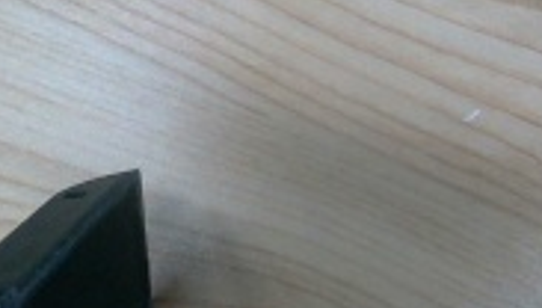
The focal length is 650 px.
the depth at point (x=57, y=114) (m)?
Somewhere near 0.125 metres.
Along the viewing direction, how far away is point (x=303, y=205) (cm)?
It's about 11.0 centimetres away.
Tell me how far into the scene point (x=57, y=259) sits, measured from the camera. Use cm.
The depth is 6.8 centimetres.
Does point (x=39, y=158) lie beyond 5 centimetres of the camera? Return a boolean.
true
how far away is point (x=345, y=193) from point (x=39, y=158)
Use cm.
Roughly 5.5 centimetres in a straight line.
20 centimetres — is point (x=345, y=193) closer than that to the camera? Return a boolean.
true
